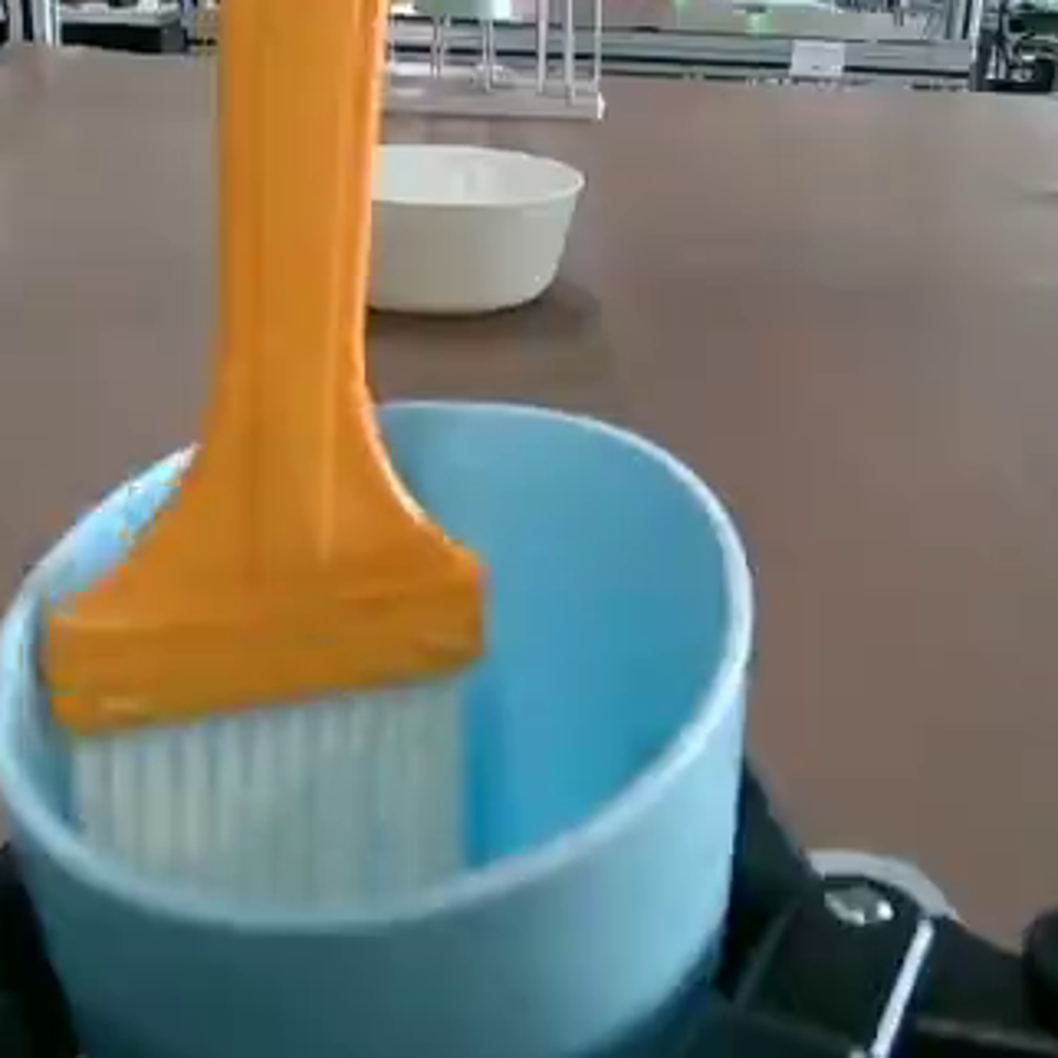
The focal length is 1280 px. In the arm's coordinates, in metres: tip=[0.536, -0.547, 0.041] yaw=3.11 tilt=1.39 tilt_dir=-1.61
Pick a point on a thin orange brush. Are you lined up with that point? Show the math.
Thin orange brush: pixel (294, 169)
Going straight down, the gripper lands at: (434, 760)
Error right in the picture: about -0.010 m
Error up in the picture: about -0.035 m (measured parallel to the ground, though from here the point appears above the landing spot)
Picture right, in the arm's axes = (cos(yaw), sin(yaw)) = (cos(3.11), sin(3.11)) = (-1.000, 0.032)
Picture up, in the arm's axes = (-sin(yaw), cos(yaw)) = (-0.032, -1.000)
Move = error right * picture right + error up * picture up = -0.010 * (-1.000, 0.032) + (-0.035) * (-0.032, -1.000) = (0.011, 0.035) m
Goal = tip + move = (0.536, -0.547) + (0.011, 0.035) = (0.547, -0.512) m
Length of the move = sqrt(0.011^2 + 0.035^2) = 0.037 m
Lined up (within 0.02 m)? 0.037 >= 0.02, so no
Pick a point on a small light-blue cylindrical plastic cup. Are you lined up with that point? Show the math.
Small light-blue cylindrical plastic cup: pixel (432, 987)
Going straight down, the gripper lands at: (434, 760)
Error right in the picture: about 0.004 m
Error up in the picture: about -0.066 m
Picture right, in the arm's axes = (cos(yaw), sin(yaw)) = (cos(3.11), sin(3.11)) = (-1.000, 0.032)
Picture up, in the arm's axes = (-sin(yaw), cos(yaw)) = (-0.032, -1.000)
Move = error right * picture right + error up * picture up = 0.004 * (-1.000, 0.032) + (-0.066) * (-0.032, -1.000) = (-0.002, 0.066) m
Goal = tip + move = (0.536, -0.547) + (-0.002, 0.066) = (0.534, -0.481) m
Length of the move = sqrt((-0.002)^2 + 0.066^2) = 0.066 m
Lined up (within 0.02 m)? 0.066 >= 0.02, so no
